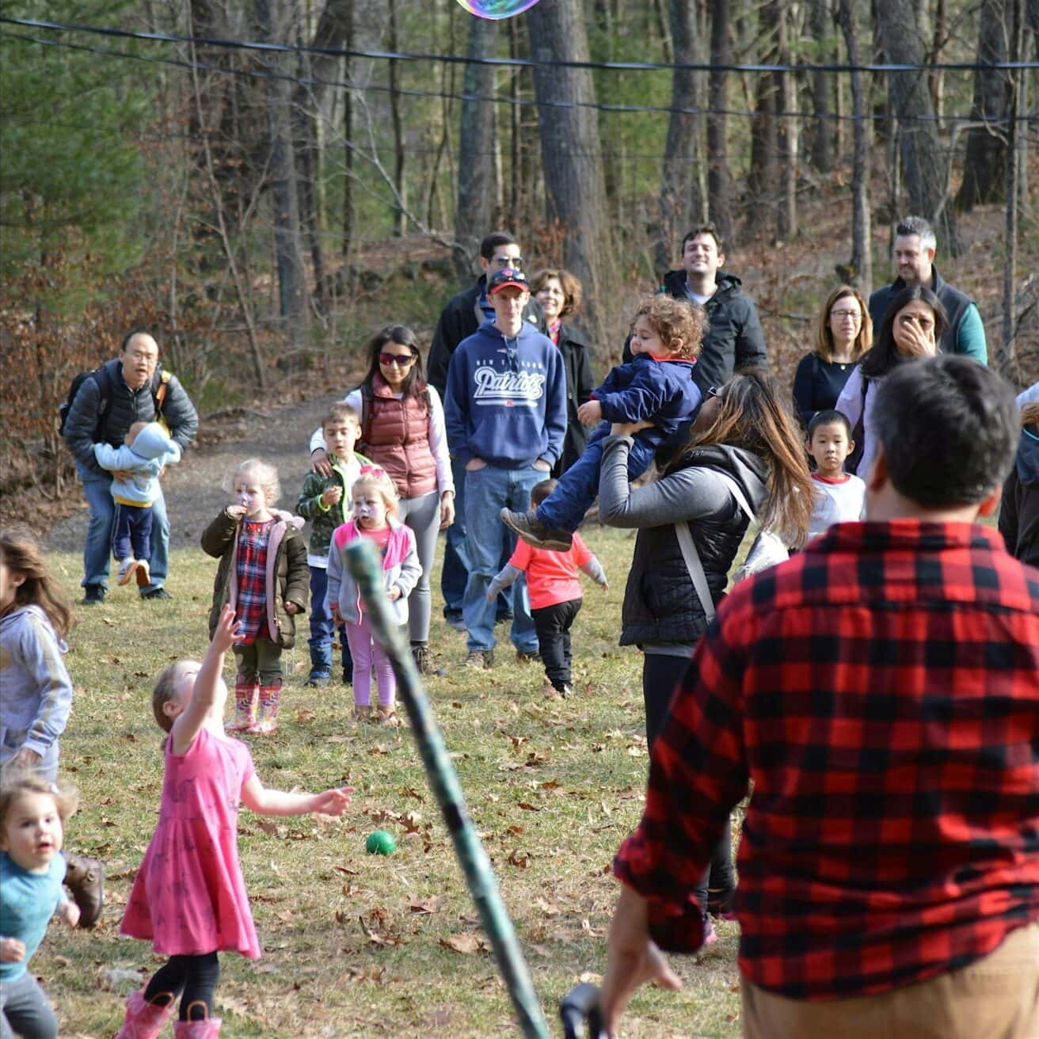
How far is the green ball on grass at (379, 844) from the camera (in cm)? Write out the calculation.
Edges: (365, 843), (396, 843)
Actual span: about 12.9 cm
Apparent span = 396 - 365 = 31 px
Focal length: about 2970 px
Depth = focal length * actual span / apparent span = 2970 * 12.9 / 31 = 1235.9 cm
